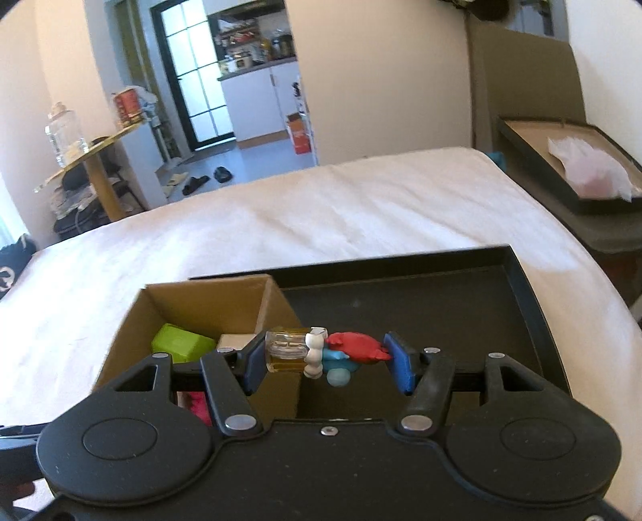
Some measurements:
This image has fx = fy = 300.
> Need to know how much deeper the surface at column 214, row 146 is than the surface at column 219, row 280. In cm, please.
265.7 centimeters
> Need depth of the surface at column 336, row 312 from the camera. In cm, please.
31.5 centimeters
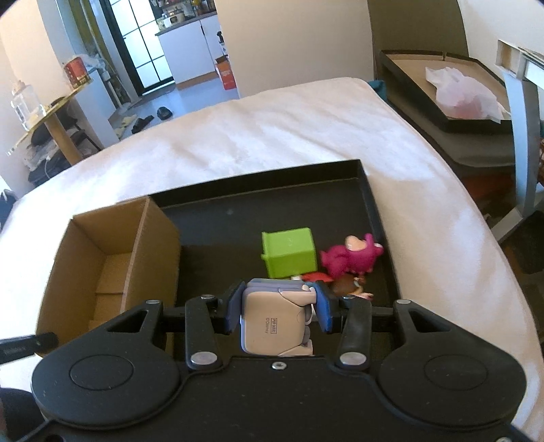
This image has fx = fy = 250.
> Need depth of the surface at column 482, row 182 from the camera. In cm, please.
39.2 centimeters
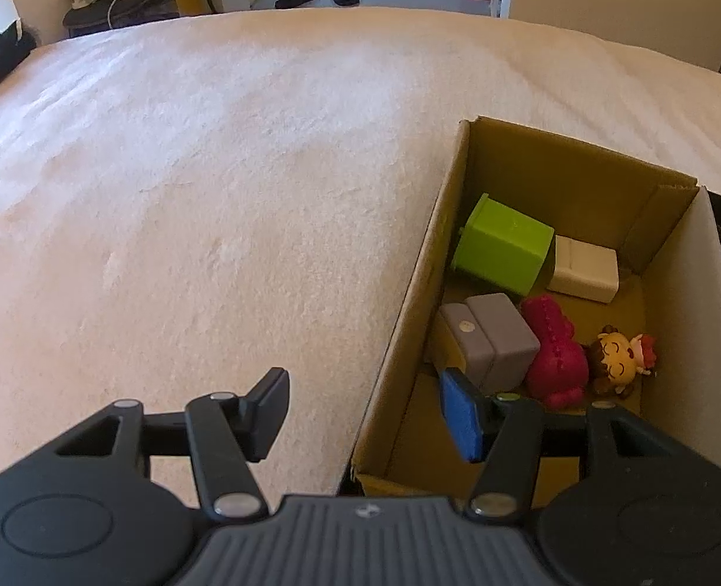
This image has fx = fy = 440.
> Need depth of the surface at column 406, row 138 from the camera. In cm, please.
36.9 centimeters
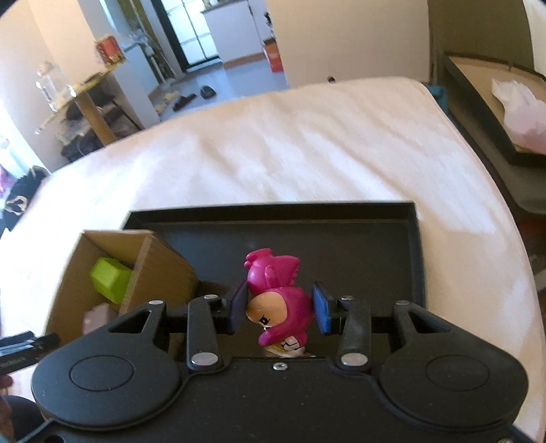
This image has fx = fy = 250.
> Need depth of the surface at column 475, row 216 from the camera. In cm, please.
24.1 centimeters
